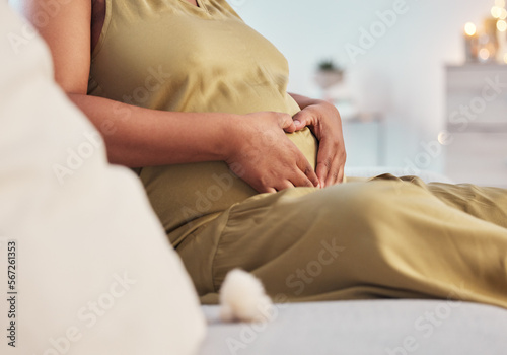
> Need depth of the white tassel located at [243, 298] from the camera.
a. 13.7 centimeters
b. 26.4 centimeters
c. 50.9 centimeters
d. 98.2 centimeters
d
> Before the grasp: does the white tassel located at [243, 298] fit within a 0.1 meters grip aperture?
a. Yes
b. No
a
